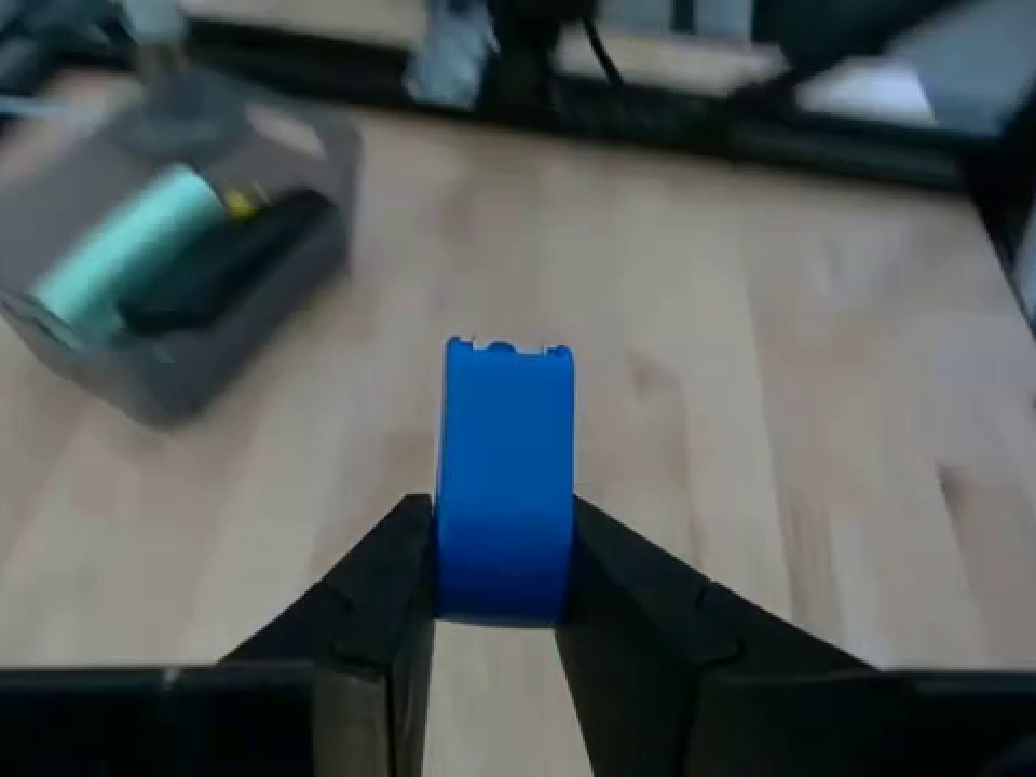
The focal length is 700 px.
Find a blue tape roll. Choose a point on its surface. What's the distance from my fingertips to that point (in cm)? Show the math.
Where the fingertips would meet: at (486, 518), depth ≈ 11.0 cm
Blue tape roll: at (506, 482), depth ≈ 9.0 cm
Forward = object depth - fingertip depth = 9.0 - 11.0 = -2.0 cm
Right of the fingertips ≈ 0.1 cm
Down from the fingertips ≈ -0.8 cm
Distance = √(forward² + right² + down²) = √((-2.0)² + 0.1² + (-0.8)²) = 2.2 cm
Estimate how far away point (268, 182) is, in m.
0.47
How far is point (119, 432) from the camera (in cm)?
37.0
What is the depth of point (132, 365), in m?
0.33
